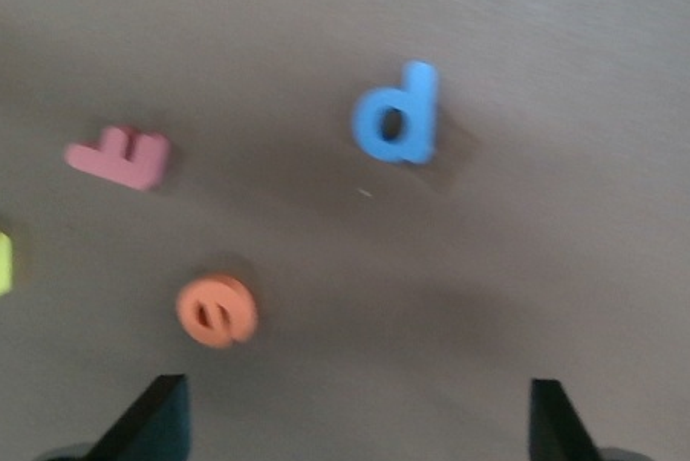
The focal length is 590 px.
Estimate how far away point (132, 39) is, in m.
0.20
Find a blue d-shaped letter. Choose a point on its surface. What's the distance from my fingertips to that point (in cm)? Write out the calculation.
Where the fingertips would meet: at (365, 395), depth ≈ 16.4 cm
Blue d-shaped letter: at (412, 100), depth ≈ 19.5 cm
Forward = object depth − fingertip depth = 19.5 − 16.4 = 3.1 cm
Right of the fingertips ≈ 1.3 cm
Down from the fingertips ≈ -8.6 cm
Distance = √(forward² + right² + down²) = √(3.1² + 1.3² + (-8.6)²) = 9.2 cm
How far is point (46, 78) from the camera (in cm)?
21.0
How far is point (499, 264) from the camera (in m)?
0.21
